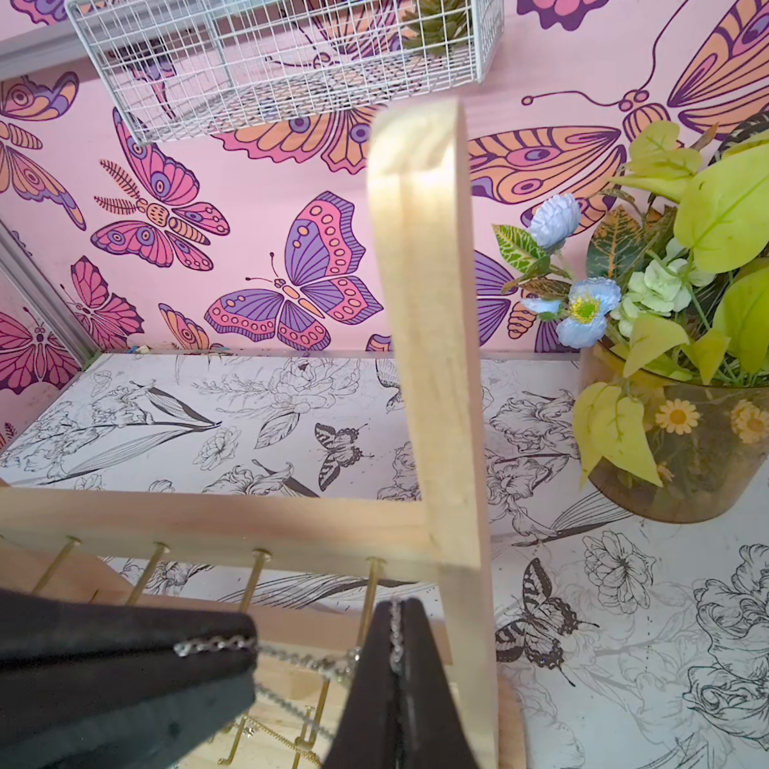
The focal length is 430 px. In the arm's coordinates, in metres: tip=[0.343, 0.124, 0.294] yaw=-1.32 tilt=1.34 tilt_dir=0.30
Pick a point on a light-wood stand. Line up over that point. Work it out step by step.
Light-wood stand: pixel (23, 538)
Where the gripper would land: below the image
Offset right in the image: about -0.155 m
Offset up in the image: about 0.051 m
Image right, in the arm's axes = (cos(yaw), sin(yaw)) = (cos(-1.32), sin(-1.32)) = (0.248, -0.969)
Image up, in the arm's axes = (-sin(yaw), cos(yaw)) = (0.969, 0.248)
Move = offset right * image right + offset up * image up = -0.155 * (0.248, -0.969) + 0.051 * (0.969, 0.248) = (0.011, 0.163) m
New position = tip + move = (0.343, 0.124) + (0.011, 0.163) = (0.354, 0.287) m
Length of the move = sqrt(0.011^2 + 0.163^2) = 0.163 m
Lined up before moving (within 0.02 m)? 0.163 >= 0.02, so no
